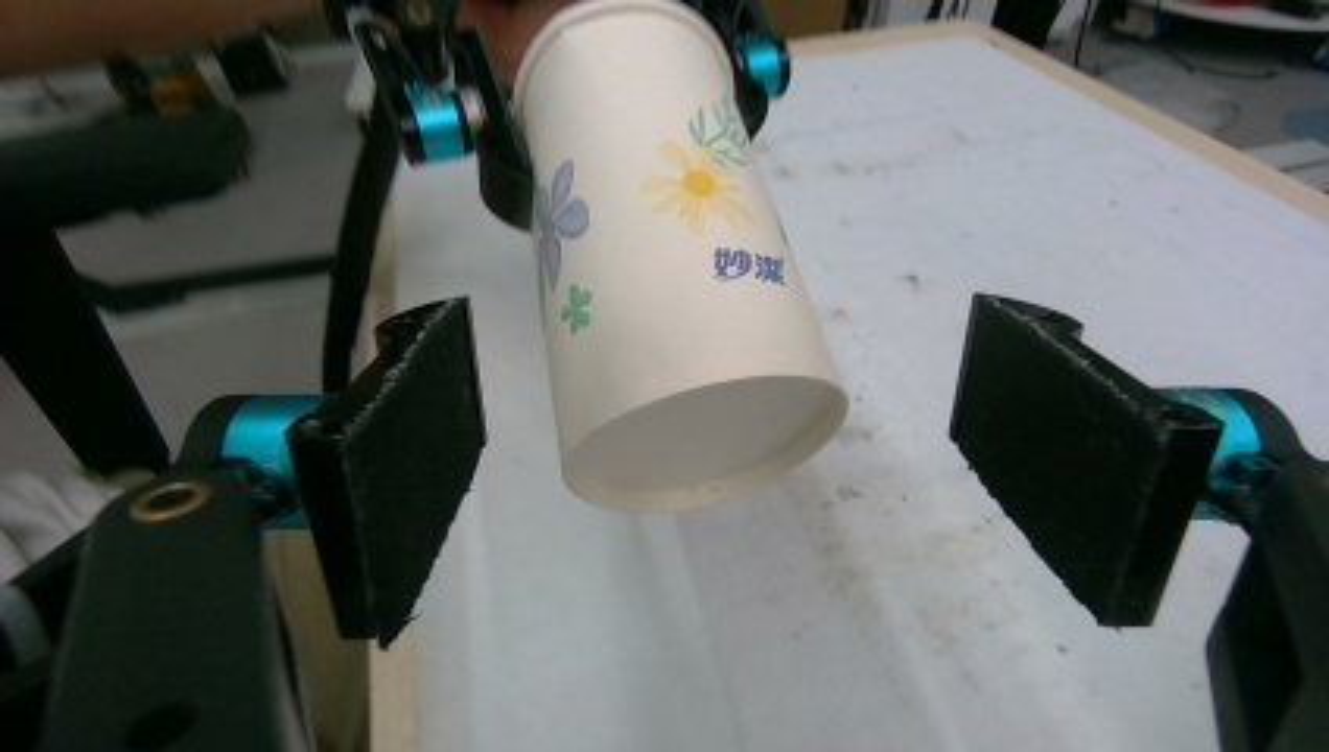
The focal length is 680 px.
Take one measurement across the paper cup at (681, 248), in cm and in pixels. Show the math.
Physical size ≈ 4.5 cm
Opposite edges: (542, 267), (781, 235)
Size in pixels = sqrt((781 - 542)^2 + (267 - 235)^2) = 241 px
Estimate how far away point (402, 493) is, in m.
0.079
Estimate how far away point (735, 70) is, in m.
0.158
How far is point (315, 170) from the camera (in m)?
1.706
